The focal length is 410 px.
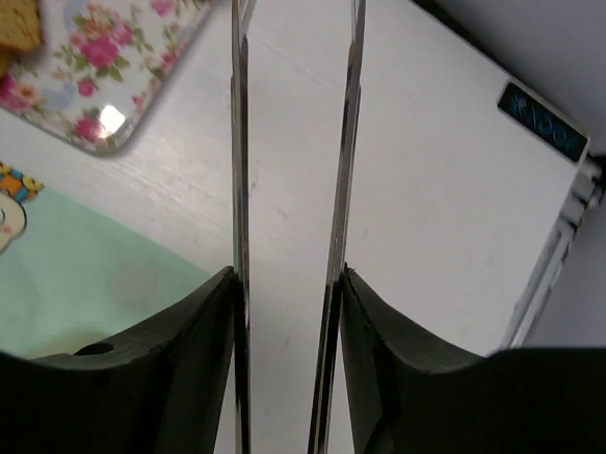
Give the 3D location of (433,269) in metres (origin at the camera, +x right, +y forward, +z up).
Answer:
(0.121, 0.373, -0.039)

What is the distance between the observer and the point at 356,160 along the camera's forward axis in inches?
14.16

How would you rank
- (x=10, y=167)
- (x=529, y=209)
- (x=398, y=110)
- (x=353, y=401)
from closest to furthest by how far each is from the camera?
(x=353, y=401) < (x=10, y=167) < (x=398, y=110) < (x=529, y=209)

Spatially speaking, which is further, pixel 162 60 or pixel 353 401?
pixel 162 60

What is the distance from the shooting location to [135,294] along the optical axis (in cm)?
31.6

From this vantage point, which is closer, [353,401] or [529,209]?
[353,401]

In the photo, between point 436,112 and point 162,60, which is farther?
point 436,112

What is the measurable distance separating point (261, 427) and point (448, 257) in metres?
0.223

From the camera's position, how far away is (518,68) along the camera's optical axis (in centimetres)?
39.6

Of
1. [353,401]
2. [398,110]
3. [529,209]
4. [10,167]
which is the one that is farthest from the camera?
[529,209]

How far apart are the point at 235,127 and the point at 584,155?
1.167 feet

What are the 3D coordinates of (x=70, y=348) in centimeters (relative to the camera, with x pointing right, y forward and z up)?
(-17.6, 30.4, -9.2)

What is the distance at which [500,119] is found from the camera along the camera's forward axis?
39.4cm

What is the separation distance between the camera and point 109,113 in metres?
0.314

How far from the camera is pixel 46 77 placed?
306 millimetres

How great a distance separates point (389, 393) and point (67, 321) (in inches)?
12.29

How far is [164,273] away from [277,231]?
9.6cm

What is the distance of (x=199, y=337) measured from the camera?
0.092 metres

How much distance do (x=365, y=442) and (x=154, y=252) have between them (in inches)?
10.58

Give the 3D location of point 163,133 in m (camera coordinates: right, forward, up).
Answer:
(-0.111, 0.325, 0.075)

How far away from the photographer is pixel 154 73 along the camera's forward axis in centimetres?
32.2

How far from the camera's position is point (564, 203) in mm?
413

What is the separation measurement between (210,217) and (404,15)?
0.257 metres
